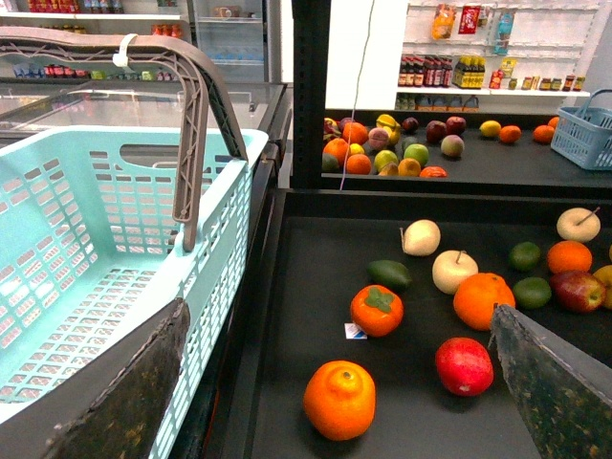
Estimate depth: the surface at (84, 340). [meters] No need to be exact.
0.42 meters

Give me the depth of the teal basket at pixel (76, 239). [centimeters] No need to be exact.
49 centimeters

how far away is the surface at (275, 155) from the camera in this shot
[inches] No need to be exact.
37 inches

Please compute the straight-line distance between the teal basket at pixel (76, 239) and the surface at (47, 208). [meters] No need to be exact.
0.06 meters

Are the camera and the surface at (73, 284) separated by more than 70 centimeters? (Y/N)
N

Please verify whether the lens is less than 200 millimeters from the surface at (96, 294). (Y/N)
N

